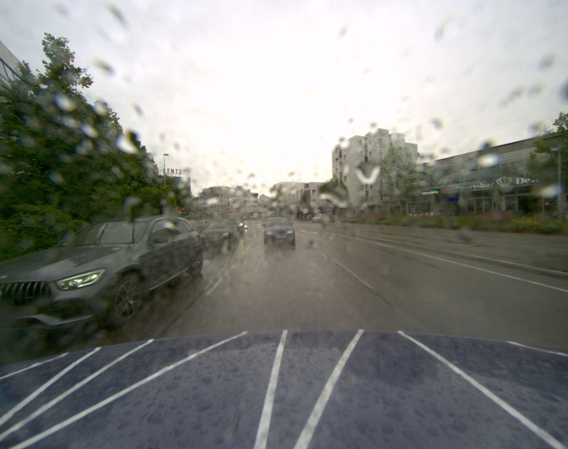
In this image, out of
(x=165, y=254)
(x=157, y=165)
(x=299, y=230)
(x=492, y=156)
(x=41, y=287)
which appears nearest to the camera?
(x=41, y=287)

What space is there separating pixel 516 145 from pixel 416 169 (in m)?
9.74

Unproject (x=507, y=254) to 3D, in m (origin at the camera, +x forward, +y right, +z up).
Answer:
(7.61, 7.67, -1.02)

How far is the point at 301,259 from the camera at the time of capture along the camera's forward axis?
27.4 ft

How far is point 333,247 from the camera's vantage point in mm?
10842

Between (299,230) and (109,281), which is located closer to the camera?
(109,281)

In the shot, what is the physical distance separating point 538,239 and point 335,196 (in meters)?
36.3

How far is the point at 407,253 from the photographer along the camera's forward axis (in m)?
8.70

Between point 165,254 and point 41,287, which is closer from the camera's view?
point 41,287

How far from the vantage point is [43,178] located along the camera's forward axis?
11123 millimetres

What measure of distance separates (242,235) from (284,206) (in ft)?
169

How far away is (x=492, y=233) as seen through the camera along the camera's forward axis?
521 inches

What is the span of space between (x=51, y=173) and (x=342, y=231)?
63.9ft

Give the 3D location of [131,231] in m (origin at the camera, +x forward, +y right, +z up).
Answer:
(4.46, -3.00, -0.14)

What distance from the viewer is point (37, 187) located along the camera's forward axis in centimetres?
1233

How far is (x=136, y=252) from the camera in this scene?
12.8 ft

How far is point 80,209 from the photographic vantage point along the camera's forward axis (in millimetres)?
17780

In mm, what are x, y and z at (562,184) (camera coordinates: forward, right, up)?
(16793, 21392, 3099)

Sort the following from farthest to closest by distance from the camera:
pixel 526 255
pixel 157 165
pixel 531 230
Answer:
pixel 157 165 → pixel 531 230 → pixel 526 255

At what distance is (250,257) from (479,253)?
849cm

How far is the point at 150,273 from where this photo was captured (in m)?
4.11

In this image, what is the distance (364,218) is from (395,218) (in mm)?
6368

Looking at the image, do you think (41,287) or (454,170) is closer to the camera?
(41,287)
